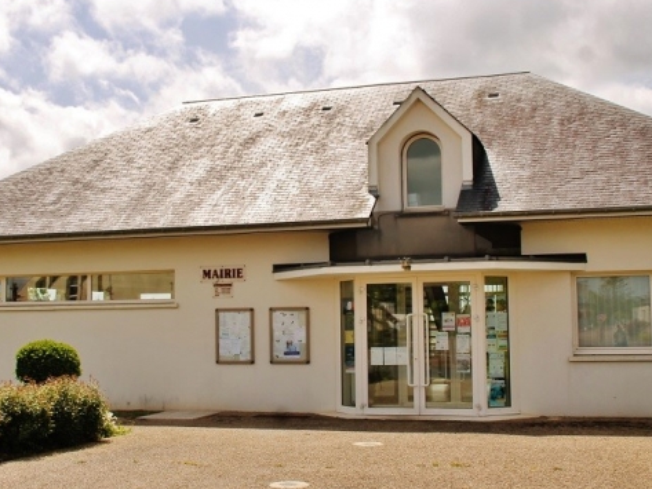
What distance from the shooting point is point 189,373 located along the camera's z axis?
697 inches

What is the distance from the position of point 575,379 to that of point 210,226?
7.07m

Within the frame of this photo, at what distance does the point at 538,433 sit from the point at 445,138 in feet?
18.7

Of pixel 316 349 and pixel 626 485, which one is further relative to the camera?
pixel 316 349

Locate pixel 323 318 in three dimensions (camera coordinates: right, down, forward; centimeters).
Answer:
(-5, 137, 1687)

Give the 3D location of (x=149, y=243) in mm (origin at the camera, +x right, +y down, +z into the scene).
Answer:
(-3481, -28, 17967)

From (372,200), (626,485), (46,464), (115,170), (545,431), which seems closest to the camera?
(626,485)

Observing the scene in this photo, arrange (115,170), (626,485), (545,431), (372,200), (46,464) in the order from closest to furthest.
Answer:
(626,485)
(46,464)
(545,431)
(372,200)
(115,170)

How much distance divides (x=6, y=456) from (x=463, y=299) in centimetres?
782

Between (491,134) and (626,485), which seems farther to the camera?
(491,134)

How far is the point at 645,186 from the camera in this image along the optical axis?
1578cm

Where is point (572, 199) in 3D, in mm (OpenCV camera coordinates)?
(4237, -782, 15759)

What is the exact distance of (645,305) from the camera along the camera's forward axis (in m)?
15.9

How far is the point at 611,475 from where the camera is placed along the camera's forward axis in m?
10.1

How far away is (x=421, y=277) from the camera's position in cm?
1579

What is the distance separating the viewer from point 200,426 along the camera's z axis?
1522 centimetres

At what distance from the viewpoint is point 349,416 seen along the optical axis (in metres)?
16.1

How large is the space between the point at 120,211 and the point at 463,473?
10342 millimetres

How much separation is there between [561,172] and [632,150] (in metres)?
1.53

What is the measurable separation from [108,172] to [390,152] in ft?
23.1

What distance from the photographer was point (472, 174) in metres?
16.6

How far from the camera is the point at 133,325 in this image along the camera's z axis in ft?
59.1

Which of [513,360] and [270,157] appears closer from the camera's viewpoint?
[513,360]
